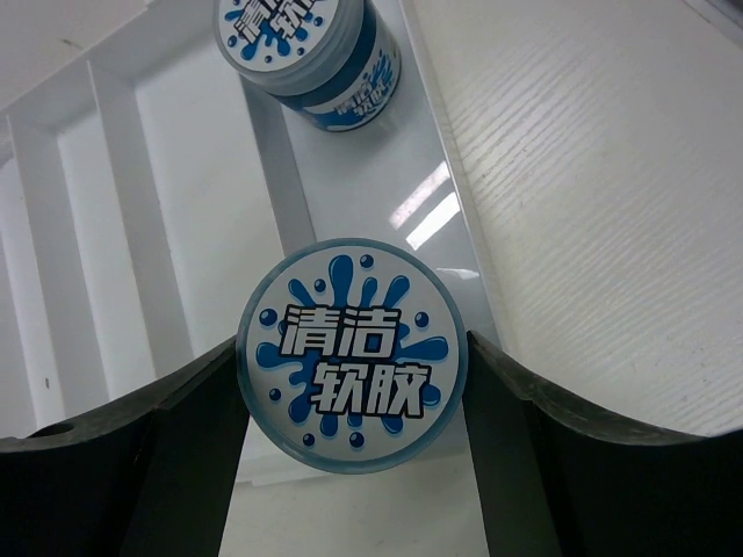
Find the true width of the blue splash label seen at (x=352, y=345). (in m) Number only.
0.062
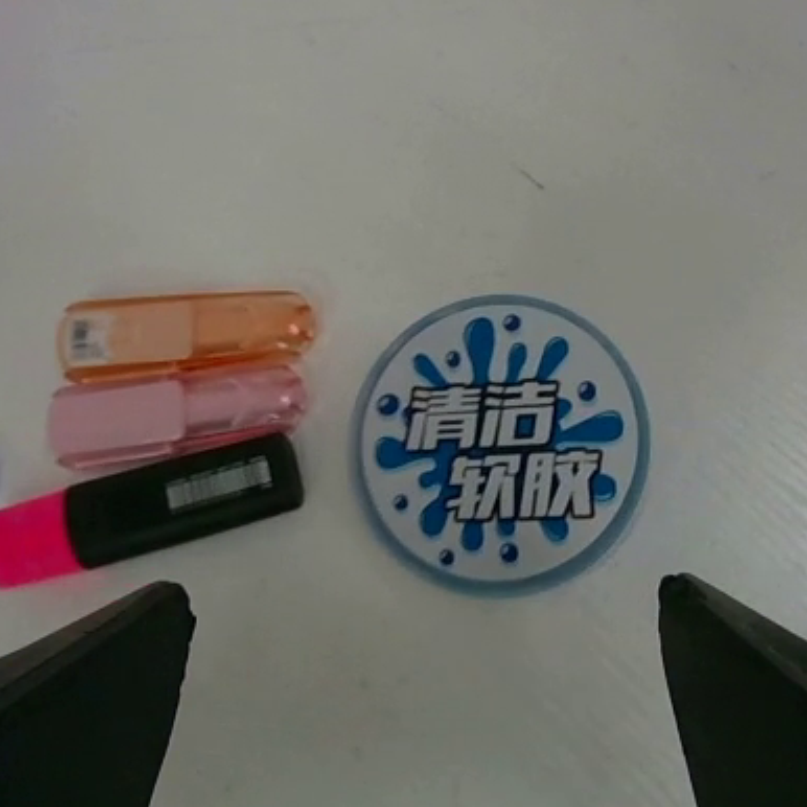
Find the true width of the orange marker. (in m) Number only.
0.023
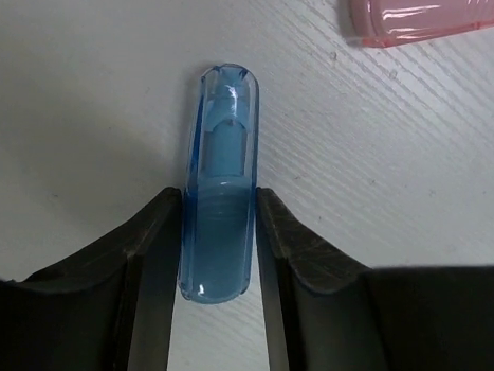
Find the true width of the small translucent blue highlighter seen at (x=218, y=217). (in m) Number only.
0.024
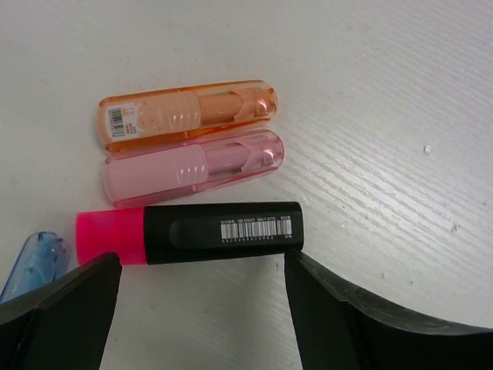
Find the true width of the pink highlighter. (in m) Number only.
0.024
